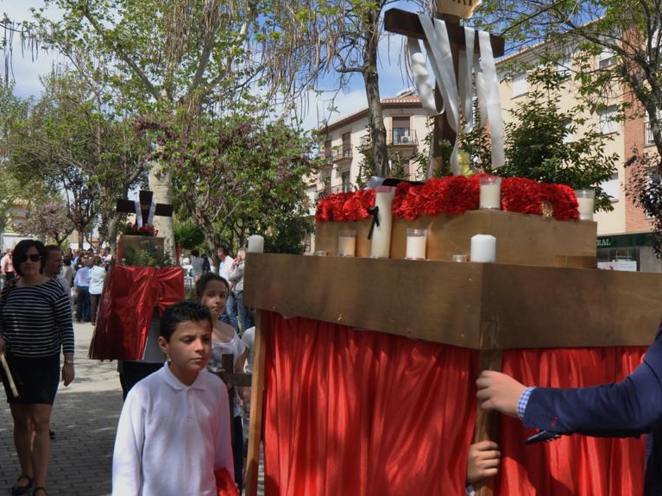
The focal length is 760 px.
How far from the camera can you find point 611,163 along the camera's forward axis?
1813 cm

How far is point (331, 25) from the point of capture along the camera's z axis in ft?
29.5

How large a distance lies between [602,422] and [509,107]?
39.0 metres

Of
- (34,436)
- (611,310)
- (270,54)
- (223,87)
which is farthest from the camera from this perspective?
(223,87)

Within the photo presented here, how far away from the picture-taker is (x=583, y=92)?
54.8ft

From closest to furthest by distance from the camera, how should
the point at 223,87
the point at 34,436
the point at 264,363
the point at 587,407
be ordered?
the point at 587,407 < the point at 264,363 < the point at 34,436 < the point at 223,87

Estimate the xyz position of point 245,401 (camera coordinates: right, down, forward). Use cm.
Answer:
(-70, 125, 617)

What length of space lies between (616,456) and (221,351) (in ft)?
8.21

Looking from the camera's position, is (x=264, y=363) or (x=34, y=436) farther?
(x=34, y=436)

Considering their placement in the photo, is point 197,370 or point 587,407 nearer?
point 587,407

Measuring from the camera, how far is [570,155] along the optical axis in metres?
16.1

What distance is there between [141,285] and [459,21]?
148 inches

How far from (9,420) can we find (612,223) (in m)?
31.1

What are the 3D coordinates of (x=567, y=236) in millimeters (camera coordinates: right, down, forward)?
(848, -40, 2825)

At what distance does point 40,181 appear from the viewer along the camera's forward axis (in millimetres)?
41086

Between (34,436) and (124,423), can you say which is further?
(34,436)

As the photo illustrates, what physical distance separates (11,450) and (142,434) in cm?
485

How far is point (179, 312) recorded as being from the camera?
323cm

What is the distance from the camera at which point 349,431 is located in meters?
3.02

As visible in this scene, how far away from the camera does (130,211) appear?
985cm

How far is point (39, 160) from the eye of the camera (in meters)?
35.9

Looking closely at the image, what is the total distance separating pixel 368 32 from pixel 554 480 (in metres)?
7.98

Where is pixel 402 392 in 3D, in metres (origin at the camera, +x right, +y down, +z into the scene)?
(0.25, 0.51, 2.72)
